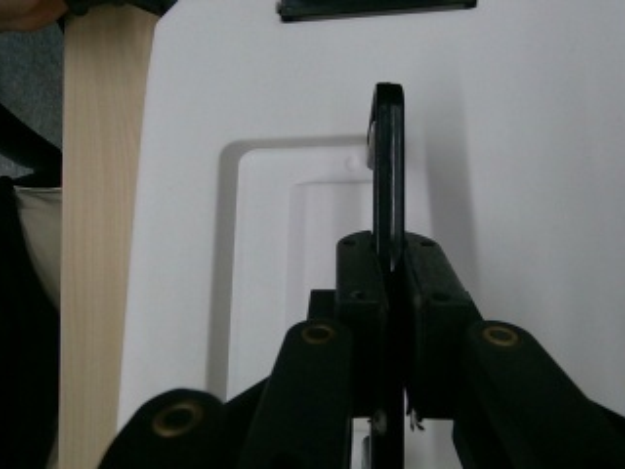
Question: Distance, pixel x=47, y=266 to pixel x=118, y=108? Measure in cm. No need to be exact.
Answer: 19 centimetres.

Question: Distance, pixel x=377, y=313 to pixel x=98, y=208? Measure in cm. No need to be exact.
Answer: 33 centimetres.

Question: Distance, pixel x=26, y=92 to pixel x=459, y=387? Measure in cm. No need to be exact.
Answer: 146 centimetres.

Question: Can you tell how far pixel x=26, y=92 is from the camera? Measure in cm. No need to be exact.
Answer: 121 centimetres.

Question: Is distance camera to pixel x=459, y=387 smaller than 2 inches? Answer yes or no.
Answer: No.

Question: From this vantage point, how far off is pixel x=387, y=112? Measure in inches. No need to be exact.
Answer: 4 inches.

